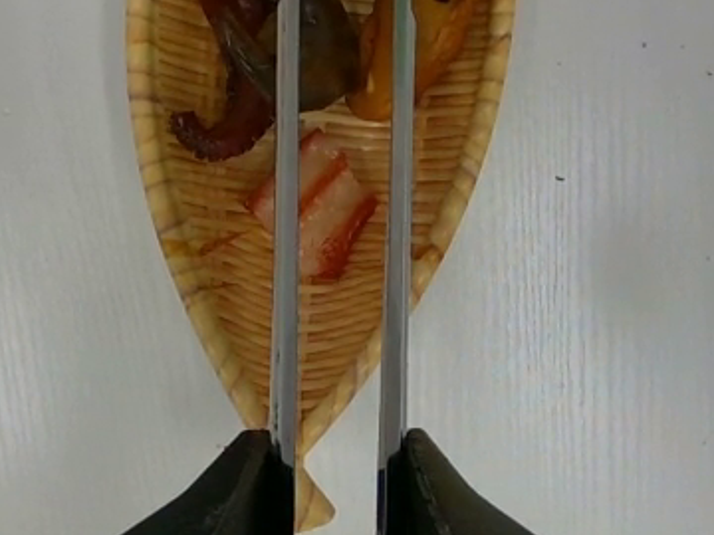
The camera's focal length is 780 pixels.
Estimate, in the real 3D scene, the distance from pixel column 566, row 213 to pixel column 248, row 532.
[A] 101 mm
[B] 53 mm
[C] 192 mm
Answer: C
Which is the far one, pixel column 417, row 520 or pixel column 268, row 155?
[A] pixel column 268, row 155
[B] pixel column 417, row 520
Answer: A
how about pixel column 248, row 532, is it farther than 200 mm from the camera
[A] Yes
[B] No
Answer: B
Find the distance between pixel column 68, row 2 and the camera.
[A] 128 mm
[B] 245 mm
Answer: B
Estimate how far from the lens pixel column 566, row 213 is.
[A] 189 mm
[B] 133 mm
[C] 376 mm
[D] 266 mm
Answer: D
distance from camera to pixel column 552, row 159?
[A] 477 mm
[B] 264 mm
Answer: B
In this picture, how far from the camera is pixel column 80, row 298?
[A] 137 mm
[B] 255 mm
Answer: B
